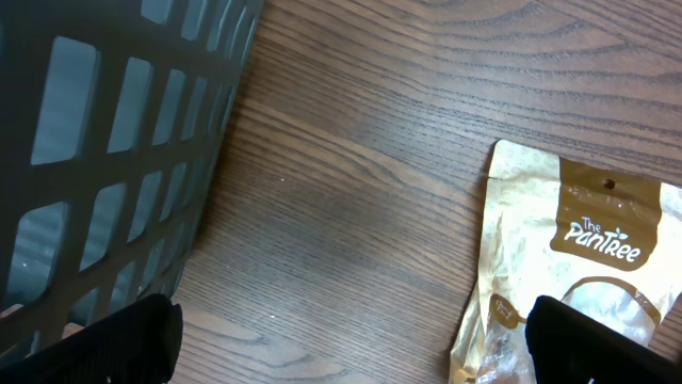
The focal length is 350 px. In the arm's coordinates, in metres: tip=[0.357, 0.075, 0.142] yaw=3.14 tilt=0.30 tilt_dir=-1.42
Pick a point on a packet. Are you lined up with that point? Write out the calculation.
Packet: at (581, 236)
Where the gripper would land: (350, 205)
Gap right in the image ≈ 0.153 m
Gap up in the image ≈ -0.015 m
Image right, in the arm's axes = (cos(yaw), sin(yaw)) = (cos(3.14), sin(3.14)) = (-1.000, 0.002)
Image up, in the arm's axes = (-sin(yaw), cos(yaw)) = (-0.002, -1.000)
Move = gap right × image right + gap up × image up = 0.153 × (-1.000, 0.002) + (-0.015) × (-0.002, -1.000) = (-0.153, 0.015) m
Target = tip + move = (0.357, 0.075) + (-0.153, 0.015) = (0.204, 0.090) m
Distance to move = √((-0.153)² + 0.015²) = 0.154 m
Lined up (within 0.02 m)? 0.154 ≥ 0.02, so no
